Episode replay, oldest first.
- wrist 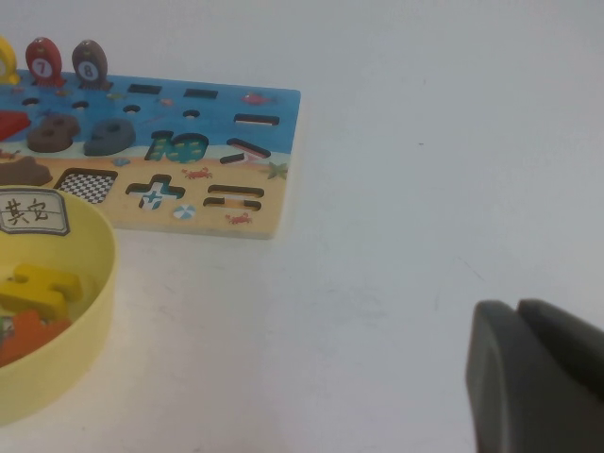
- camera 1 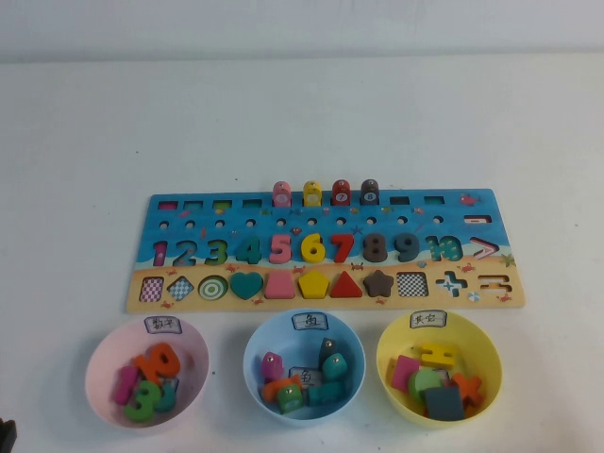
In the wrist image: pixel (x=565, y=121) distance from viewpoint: 17.5 inches.
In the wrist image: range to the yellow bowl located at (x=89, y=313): 9.9 inches.
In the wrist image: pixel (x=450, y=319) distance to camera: 11.5 inches.
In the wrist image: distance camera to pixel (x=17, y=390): 9.3 inches.
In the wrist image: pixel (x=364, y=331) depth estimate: 11.3 inches.
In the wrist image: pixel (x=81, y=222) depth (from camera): 11.9 inches.
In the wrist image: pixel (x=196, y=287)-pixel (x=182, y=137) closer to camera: Pixel (x=196, y=287).
